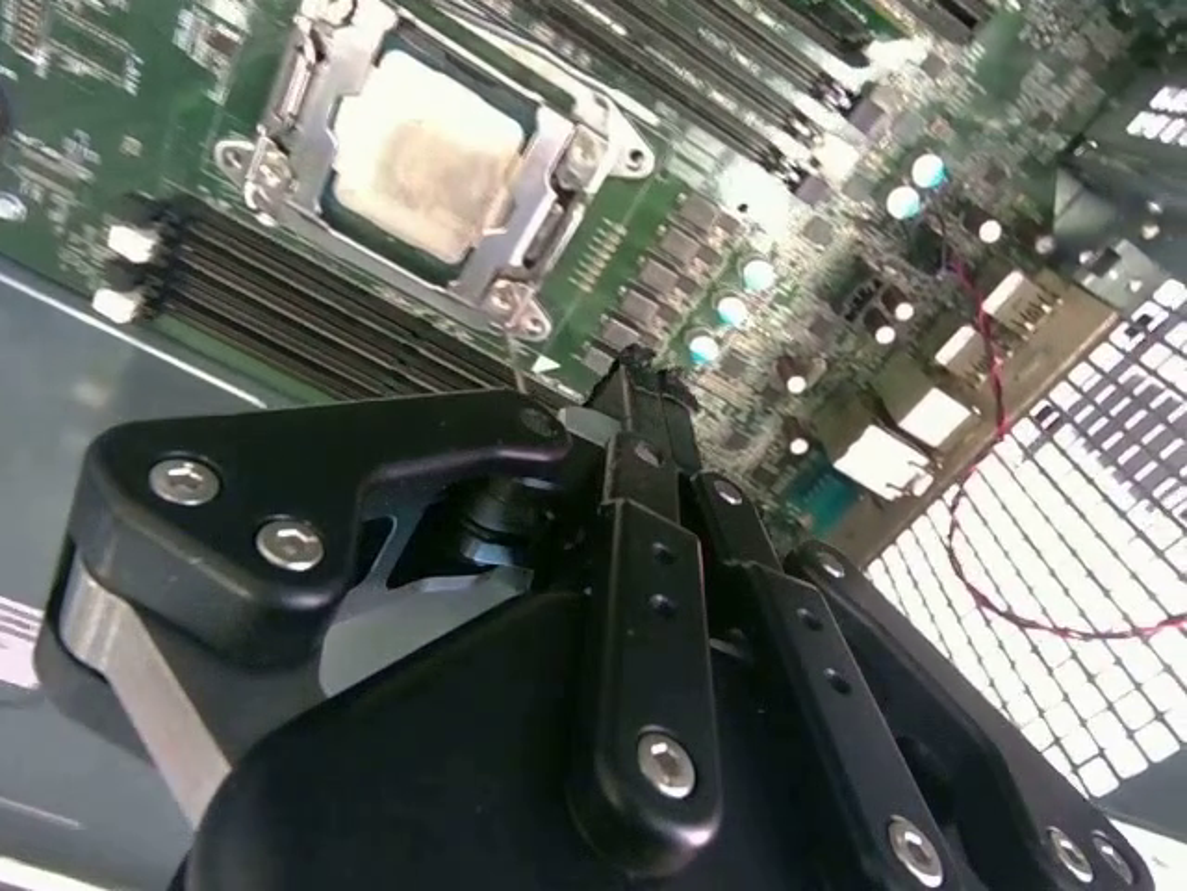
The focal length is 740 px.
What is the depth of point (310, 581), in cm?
6.7
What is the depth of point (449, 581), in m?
0.106
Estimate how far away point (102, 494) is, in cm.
6.5
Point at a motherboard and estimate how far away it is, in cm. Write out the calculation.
Pixel: (357, 199)
Edges: (36, 271), (1058, 271)
Size in pixels = 1058 - 36 = 1022 px
Real size ≈ 29.2 cm
Depth = focal length × real size / size in pixels = 740 × 29.2 / 1022 = 21.1 cm
